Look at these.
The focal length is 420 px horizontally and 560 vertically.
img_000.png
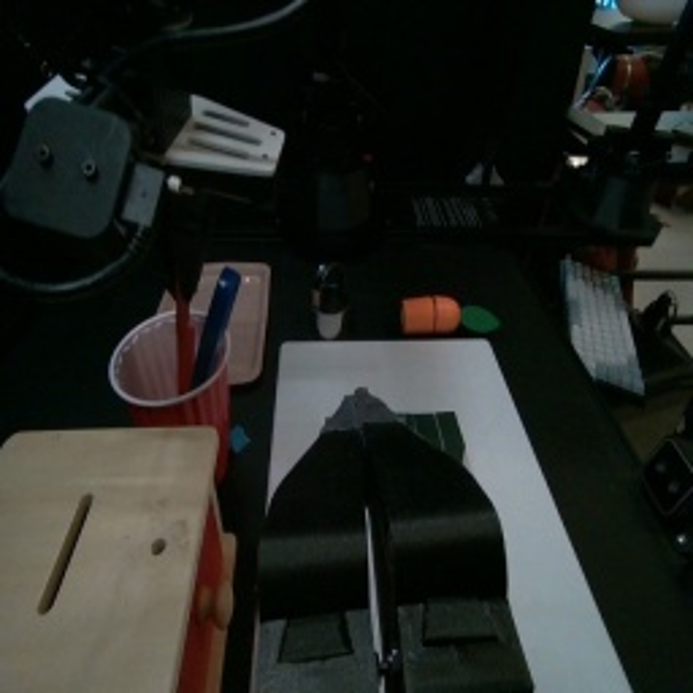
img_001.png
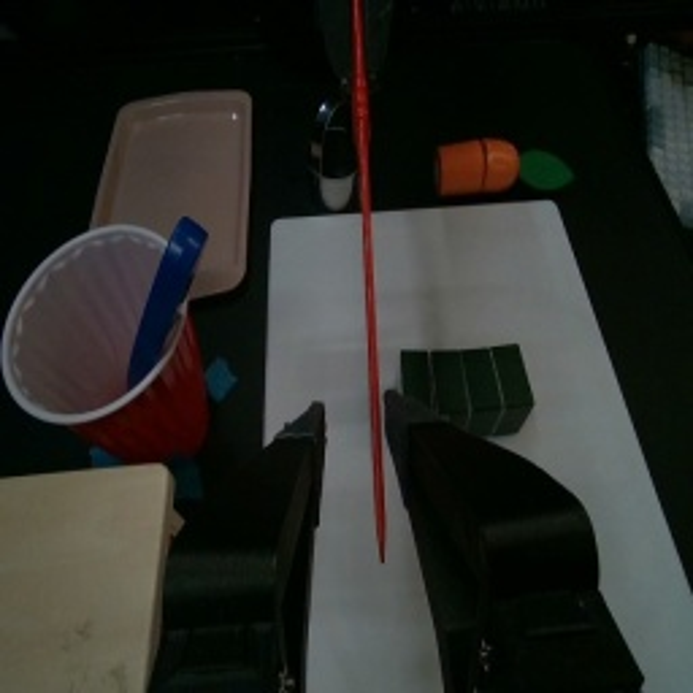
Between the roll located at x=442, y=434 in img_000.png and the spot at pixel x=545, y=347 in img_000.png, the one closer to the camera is the roll located at x=442, y=434 in img_000.png.
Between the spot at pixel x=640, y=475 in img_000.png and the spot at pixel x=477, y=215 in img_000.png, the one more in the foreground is the spot at pixel x=640, y=475 in img_000.png.
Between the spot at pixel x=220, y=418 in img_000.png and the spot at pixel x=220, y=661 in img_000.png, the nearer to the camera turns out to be the spot at pixel x=220, y=661 in img_000.png.
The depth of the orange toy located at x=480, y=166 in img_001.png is 406 millimeters.
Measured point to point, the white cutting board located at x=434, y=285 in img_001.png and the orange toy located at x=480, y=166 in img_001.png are 106 millimeters apart.
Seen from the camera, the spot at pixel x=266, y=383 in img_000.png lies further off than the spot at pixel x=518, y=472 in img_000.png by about 74 millimeters.
